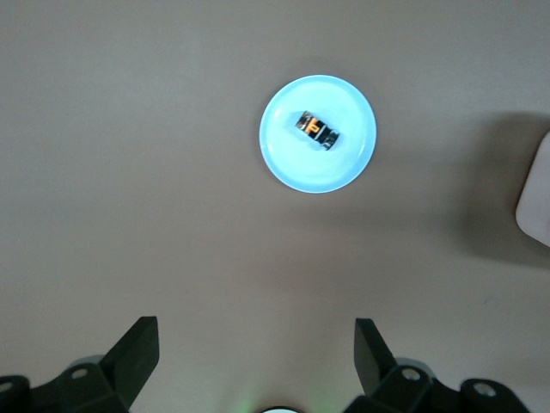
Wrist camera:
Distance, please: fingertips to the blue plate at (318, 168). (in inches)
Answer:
Straight-line range from the fingertips to the blue plate at (318, 168): 16.7 in.
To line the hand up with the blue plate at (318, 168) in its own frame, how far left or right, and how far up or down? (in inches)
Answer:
The alignment correction needed for the blue plate at (318, 168) in the tool frame is 3.1 in to the right and 3.8 in up.
